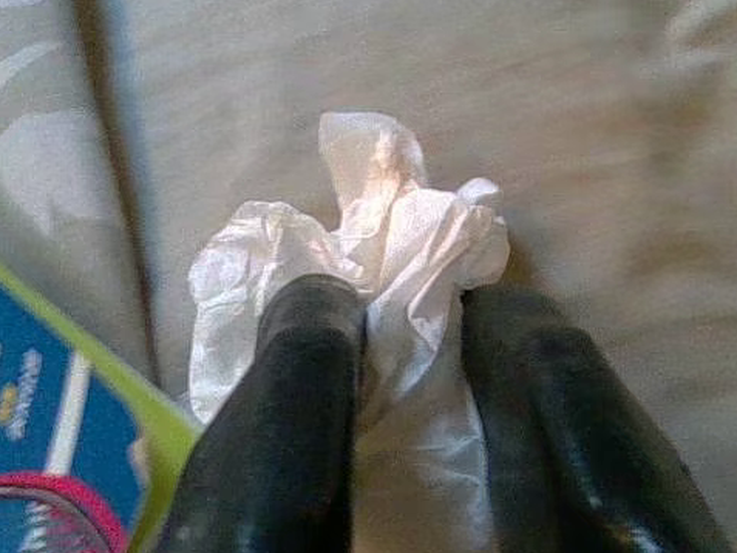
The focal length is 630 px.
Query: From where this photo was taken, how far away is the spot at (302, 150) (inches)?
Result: around 5.0 in
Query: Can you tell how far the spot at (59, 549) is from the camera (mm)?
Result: around 95 mm
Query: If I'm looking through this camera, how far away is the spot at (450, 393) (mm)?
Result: around 94 mm
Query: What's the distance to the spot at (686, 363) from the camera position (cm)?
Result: around 9.9 cm
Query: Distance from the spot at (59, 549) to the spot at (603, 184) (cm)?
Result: around 11.1 cm
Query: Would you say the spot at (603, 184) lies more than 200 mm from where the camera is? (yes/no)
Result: no
